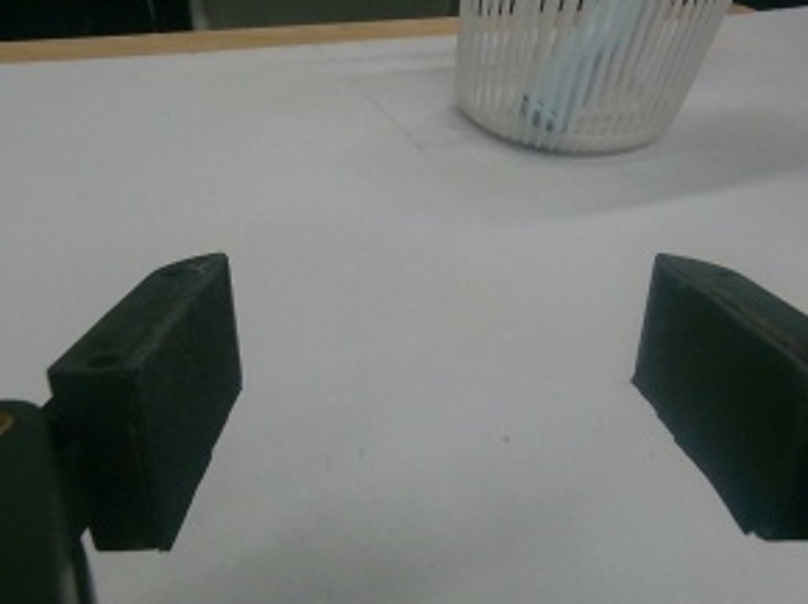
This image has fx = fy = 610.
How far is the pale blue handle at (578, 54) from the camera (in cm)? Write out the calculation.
Physical span ≈ 2.1 cm
Endpoints: (561, 43), (598, 68)
Span in the image = √((598 - 561)² + (68 - 43)²) = 45 px
Distance = focal length · physical span / span in the image = 610 · 2.1 / 45 = 28.5 cm
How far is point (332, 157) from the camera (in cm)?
29.1
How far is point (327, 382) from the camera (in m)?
0.187
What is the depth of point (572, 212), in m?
0.274
